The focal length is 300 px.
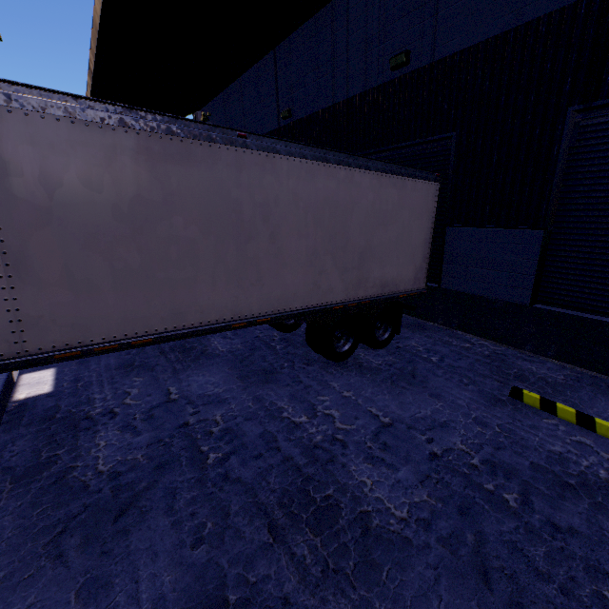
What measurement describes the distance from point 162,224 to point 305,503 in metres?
3.72

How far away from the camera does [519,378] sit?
5.99m

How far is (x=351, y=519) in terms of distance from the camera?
315cm

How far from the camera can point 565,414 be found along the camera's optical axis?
476 centimetres

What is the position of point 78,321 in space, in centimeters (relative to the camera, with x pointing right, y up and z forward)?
(-266, -20, 359)

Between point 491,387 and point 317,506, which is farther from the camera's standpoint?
point 491,387

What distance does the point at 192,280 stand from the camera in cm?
425

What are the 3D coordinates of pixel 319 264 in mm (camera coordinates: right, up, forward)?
(267, 732, 5508)

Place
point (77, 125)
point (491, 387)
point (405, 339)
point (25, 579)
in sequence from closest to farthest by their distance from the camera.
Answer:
1. point (25, 579)
2. point (77, 125)
3. point (491, 387)
4. point (405, 339)

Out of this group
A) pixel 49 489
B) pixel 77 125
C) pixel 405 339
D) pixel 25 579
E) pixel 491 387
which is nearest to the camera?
pixel 25 579

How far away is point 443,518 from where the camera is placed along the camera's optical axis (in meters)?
3.18

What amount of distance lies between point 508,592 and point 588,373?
19.9 feet

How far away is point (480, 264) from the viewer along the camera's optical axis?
682 centimetres

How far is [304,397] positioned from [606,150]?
21.2ft

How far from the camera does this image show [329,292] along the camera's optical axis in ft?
19.1

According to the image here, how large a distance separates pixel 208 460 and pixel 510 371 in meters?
5.97

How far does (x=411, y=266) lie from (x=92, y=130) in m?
6.24

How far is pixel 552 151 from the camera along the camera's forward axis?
213 inches

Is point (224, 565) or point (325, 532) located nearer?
point (224, 565)

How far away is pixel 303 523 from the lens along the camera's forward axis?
10.2 feet

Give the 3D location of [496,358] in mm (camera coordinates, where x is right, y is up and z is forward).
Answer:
(4305, -1207, 6836)

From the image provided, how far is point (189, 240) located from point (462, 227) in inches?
235
